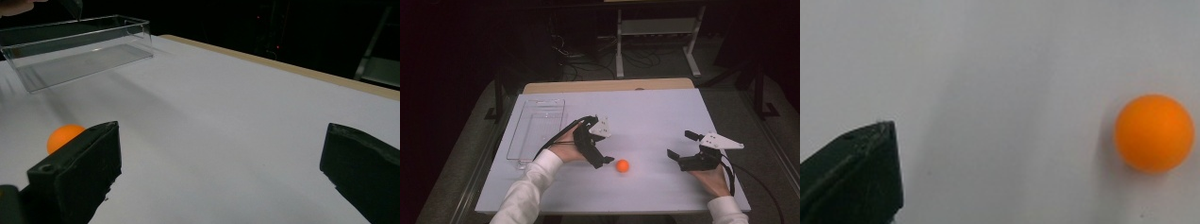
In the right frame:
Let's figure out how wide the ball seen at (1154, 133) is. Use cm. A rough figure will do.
It's about 4 cm across.
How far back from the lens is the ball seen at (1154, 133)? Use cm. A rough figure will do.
The depth is 18 cm.
